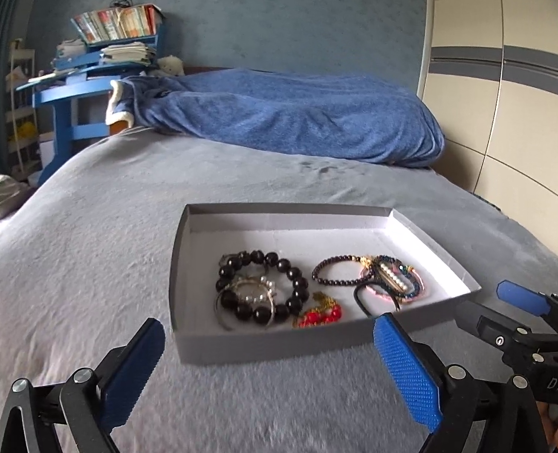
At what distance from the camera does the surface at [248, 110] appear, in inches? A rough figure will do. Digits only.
36
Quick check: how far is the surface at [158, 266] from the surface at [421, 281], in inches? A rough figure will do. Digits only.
11
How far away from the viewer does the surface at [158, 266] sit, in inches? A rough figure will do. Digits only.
9
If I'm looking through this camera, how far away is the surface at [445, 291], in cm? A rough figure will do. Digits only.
26
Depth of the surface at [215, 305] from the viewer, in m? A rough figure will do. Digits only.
0.20
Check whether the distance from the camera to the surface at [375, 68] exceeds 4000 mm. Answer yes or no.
No.
